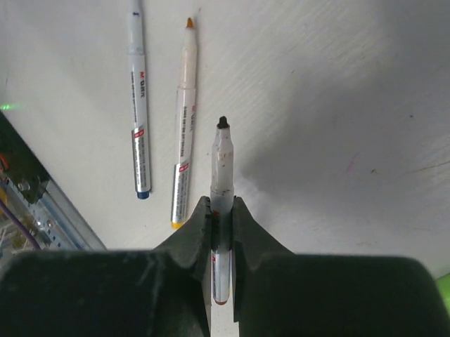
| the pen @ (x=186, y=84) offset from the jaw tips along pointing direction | 0.048 metres |
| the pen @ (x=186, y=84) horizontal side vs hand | left |
